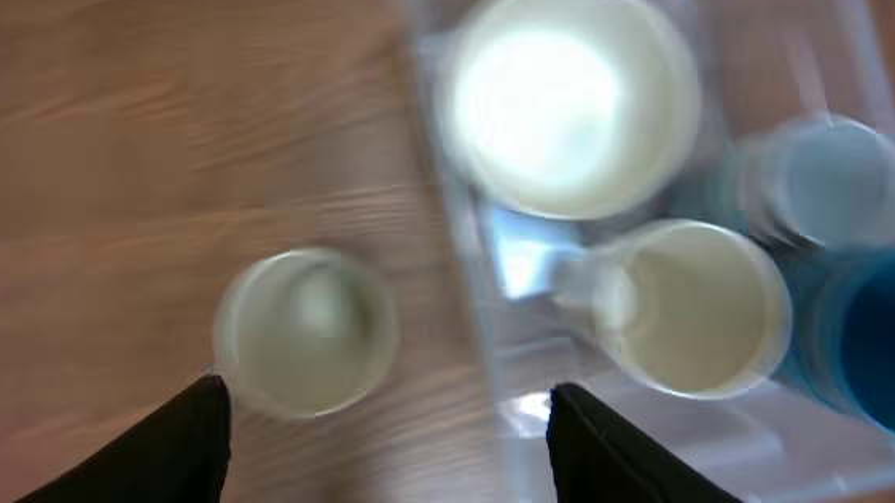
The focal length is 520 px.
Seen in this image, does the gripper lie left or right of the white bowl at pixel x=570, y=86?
left

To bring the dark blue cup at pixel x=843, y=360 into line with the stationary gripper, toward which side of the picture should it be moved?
left

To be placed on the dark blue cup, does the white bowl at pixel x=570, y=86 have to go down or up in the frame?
down

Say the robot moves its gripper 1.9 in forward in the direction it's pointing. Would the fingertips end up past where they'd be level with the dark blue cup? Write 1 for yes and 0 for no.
0

